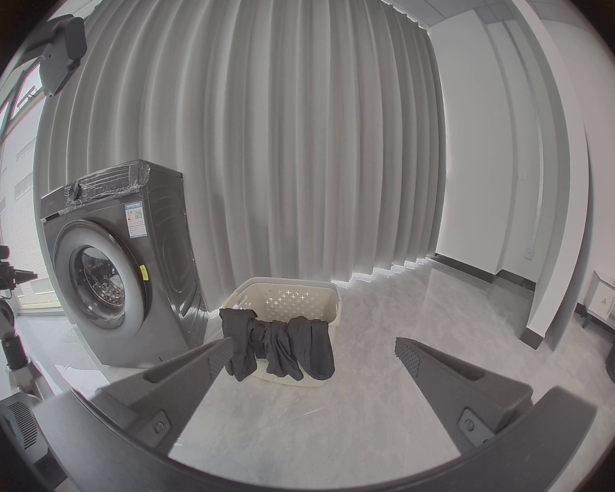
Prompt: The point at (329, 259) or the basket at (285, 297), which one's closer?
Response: The basket at (285, 297).

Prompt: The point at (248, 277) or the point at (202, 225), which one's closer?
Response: The point at (202, 225).

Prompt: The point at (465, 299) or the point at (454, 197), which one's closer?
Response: The point at (465, 299).

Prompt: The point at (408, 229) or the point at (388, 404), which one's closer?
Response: The point at (388, 404).

